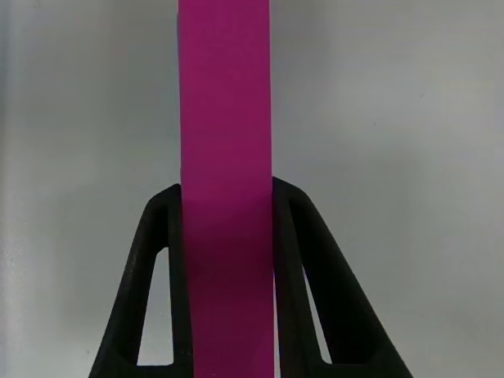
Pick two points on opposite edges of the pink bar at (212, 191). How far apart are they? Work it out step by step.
True size ≈ 2.1 cm
Opposite edges: (180, 192), (272, 190)
Size in the image = sqrt((272 - 180)^2 + (192 - 190)^2) = 92 px
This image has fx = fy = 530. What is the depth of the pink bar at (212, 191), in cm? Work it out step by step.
Depth = focal length * true size / size in the image = 530 * 2.1 / 92 = 12.1 cm
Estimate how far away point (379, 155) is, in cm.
14.5
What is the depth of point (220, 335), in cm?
12.8
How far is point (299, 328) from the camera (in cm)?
9.4
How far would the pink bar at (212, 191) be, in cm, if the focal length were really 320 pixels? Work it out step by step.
Depth = focal length * true size / size in the image = 320 * 2.1 / 92 = 7.3 cm
